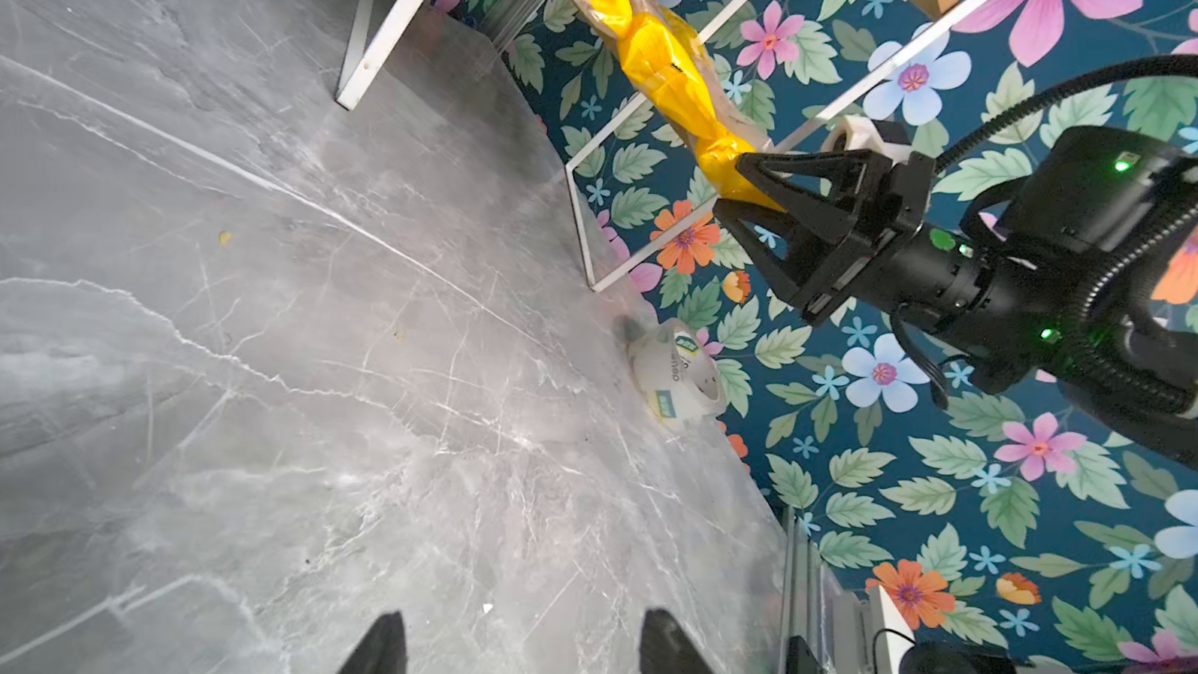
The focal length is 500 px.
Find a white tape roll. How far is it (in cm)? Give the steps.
Position in the image: (676, 382)
Edge pixels: (658, 325), (691, 420)
Size in pixels = √((691 − 658)² + (420 − 325)²) = 101 px
True size ≈ 9.4 cm
Distance from the camera = focal length × true size / size in pixels = 500 × 9.4 / 101 = 46.5 cm
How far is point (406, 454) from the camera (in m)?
0.254
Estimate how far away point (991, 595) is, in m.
0.582
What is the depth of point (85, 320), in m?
0.179
